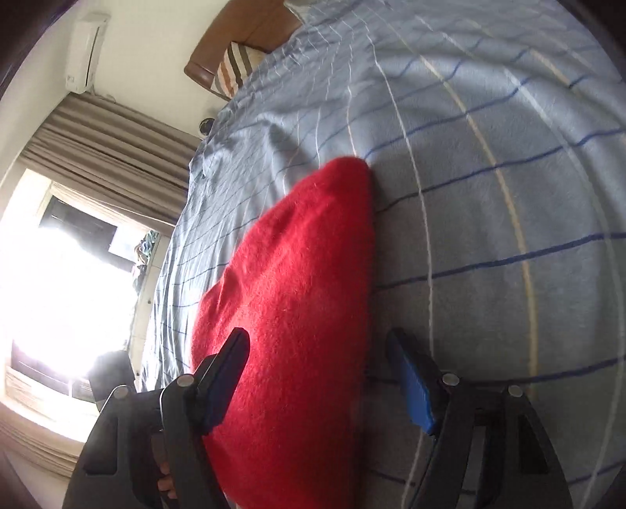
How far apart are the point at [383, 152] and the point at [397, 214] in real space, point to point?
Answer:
~53mm
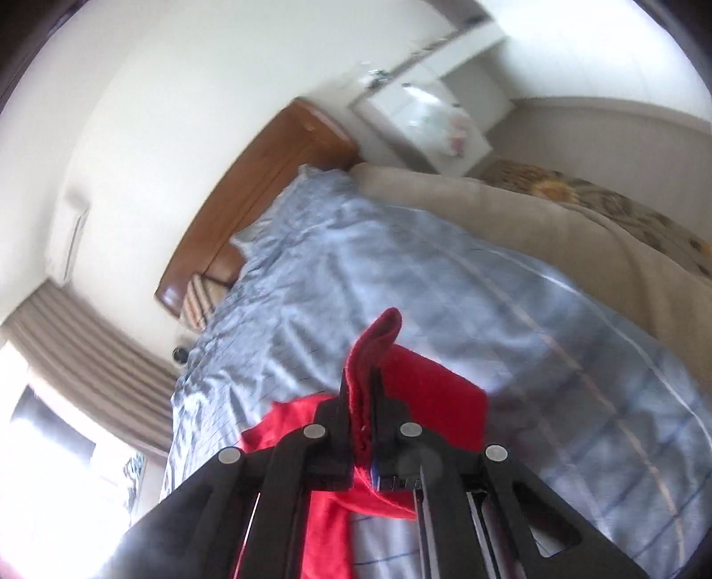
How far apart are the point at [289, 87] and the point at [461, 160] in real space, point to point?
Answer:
~1164mm
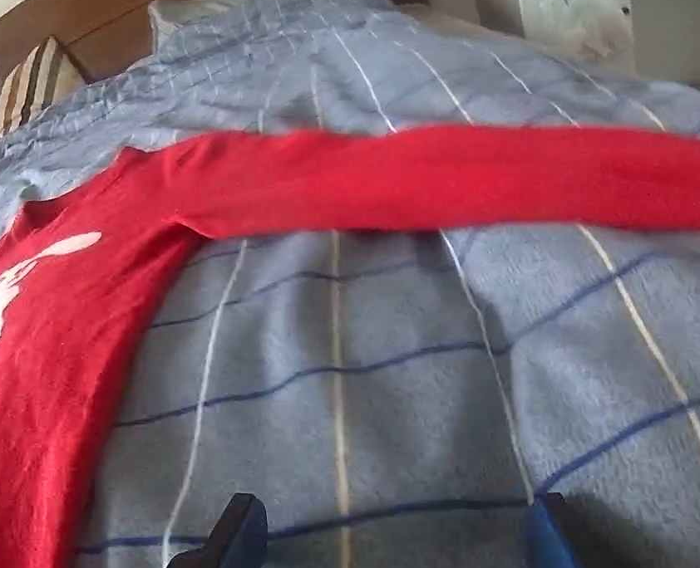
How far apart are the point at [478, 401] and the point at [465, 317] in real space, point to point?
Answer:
~35mm
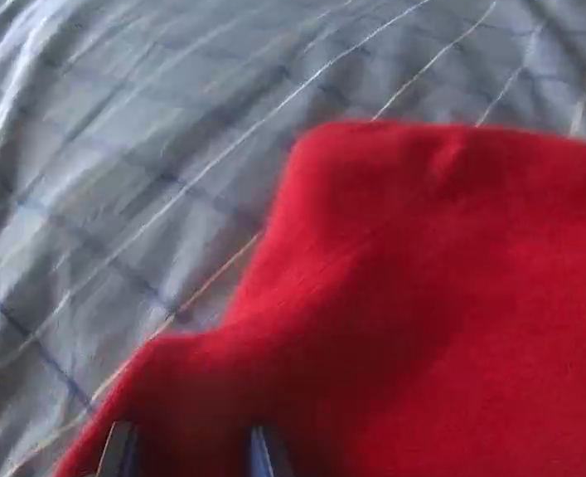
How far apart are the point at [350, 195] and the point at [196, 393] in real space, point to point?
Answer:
~89mm
